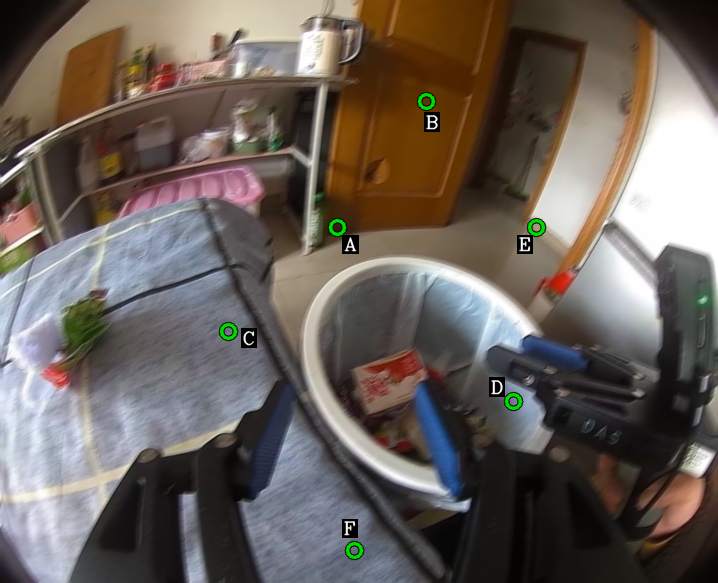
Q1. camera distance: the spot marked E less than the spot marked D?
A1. No.

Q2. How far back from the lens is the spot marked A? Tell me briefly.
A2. Roughly 49.5 in.

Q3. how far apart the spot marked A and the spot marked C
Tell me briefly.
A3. It comes to 45.2 in.

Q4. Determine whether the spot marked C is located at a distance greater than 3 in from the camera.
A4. Yes.

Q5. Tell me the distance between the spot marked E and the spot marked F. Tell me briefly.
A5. My estimate is 102.7 in.

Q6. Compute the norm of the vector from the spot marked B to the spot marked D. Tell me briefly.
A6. approx 48.7 in

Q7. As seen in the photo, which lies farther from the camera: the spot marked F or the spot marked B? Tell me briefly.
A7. It would be the spot marked B.

